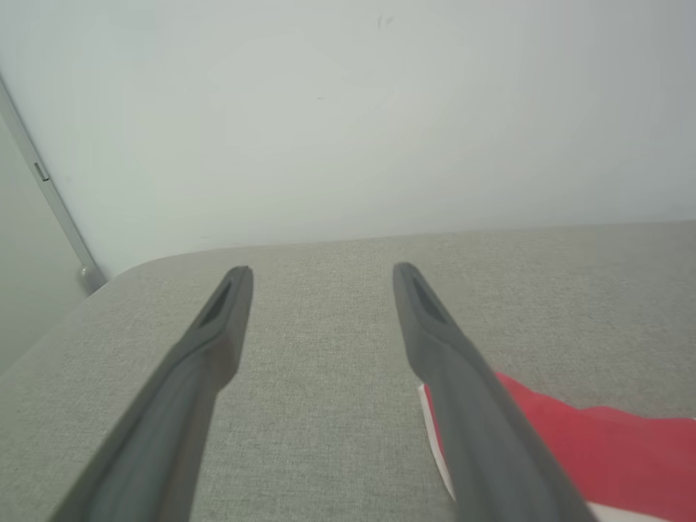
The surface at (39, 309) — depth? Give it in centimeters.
Roughly 66.1 centimeters.
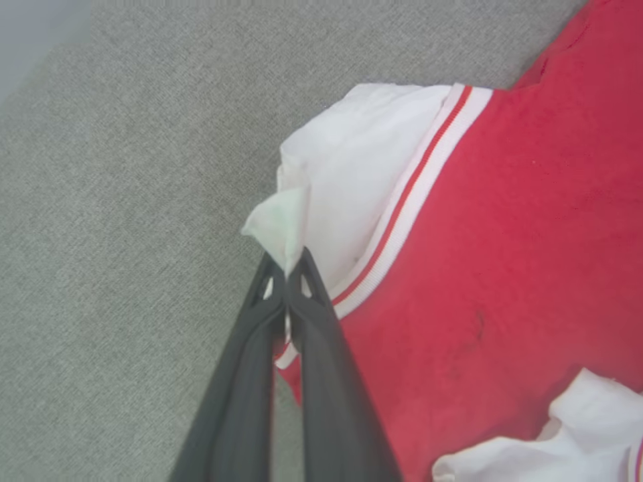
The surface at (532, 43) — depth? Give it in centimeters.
Roughly 17.7 centimeters.
